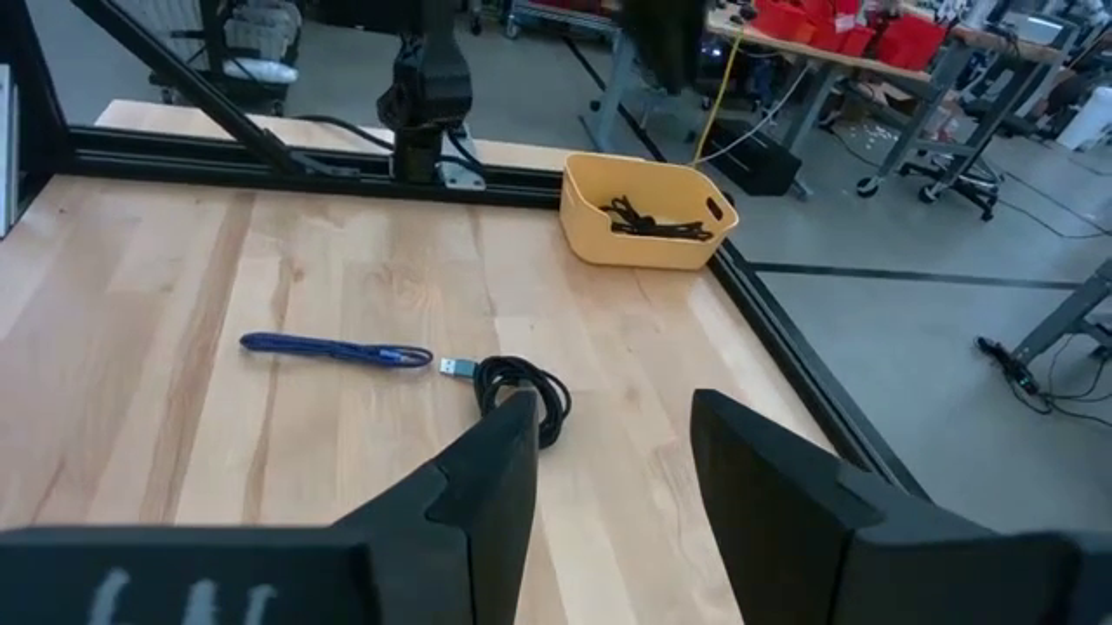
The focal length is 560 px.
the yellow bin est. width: 208 mm
